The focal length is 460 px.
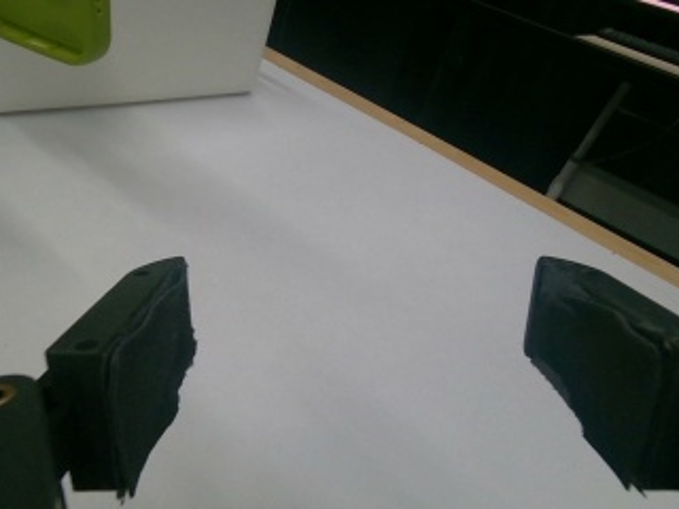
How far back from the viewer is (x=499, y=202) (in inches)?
16.15

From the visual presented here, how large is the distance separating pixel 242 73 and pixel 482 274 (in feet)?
0.909

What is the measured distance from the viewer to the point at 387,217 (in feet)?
1.090

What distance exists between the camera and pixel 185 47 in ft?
1.170

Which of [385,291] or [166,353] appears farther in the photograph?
[385,291]

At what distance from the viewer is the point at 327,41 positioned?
1604 mm

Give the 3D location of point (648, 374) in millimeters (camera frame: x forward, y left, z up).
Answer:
(65, -42, -17)

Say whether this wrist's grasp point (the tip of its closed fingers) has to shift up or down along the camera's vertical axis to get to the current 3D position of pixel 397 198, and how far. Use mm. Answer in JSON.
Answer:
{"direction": "up", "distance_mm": 50}

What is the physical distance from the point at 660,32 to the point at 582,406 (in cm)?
176.0

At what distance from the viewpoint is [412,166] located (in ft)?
1.374

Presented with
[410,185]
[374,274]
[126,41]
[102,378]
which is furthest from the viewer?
[410,185]

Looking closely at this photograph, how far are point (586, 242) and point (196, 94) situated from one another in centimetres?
35.5

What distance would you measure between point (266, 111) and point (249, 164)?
0.357 feet

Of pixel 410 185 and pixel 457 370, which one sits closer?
pixel 457 370

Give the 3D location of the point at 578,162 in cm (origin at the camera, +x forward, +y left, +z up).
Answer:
(161.9, -81.9, 31.7)

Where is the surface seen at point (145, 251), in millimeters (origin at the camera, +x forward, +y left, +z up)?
(232, 100, 2)

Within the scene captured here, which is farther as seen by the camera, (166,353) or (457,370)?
(457,370)

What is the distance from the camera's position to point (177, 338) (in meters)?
0.087

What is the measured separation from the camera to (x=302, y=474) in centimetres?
16.7

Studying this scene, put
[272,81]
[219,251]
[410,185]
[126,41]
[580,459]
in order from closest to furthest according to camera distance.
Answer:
[580,459], [219,251], [126,41], [410,185], [272,81]

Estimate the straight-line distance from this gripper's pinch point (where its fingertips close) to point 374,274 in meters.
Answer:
0.163

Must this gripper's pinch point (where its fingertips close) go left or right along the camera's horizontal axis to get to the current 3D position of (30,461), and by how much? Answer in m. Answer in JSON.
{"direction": "left", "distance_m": 0.038}

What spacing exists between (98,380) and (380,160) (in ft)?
1.209

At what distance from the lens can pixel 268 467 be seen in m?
0.165

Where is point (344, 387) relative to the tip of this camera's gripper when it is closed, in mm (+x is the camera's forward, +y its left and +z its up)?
(91, 1, -52)

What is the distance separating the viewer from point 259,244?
0.867 ft

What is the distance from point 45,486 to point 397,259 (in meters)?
0.257
